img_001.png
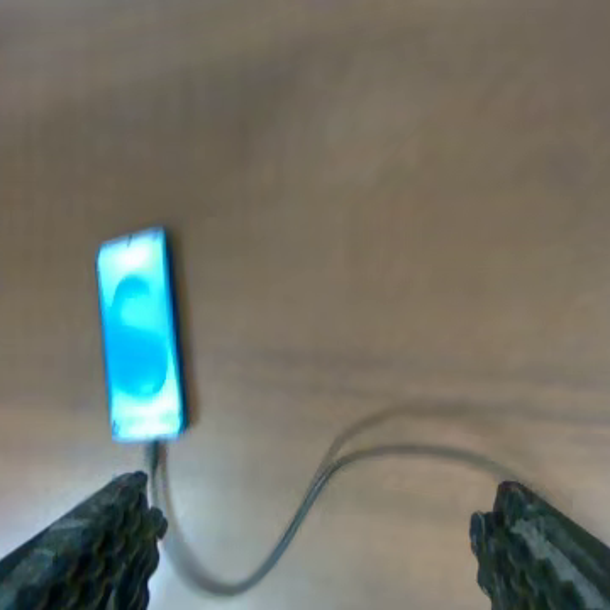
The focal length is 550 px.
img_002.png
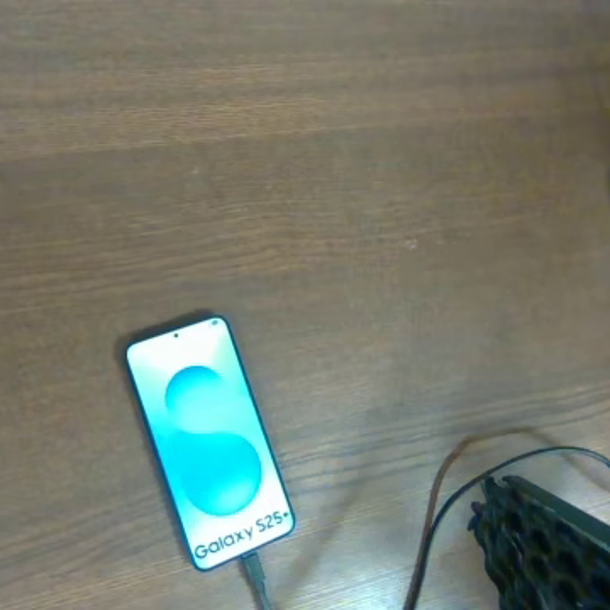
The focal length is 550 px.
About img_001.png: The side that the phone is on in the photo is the left.
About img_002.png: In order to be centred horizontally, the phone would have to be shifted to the right.
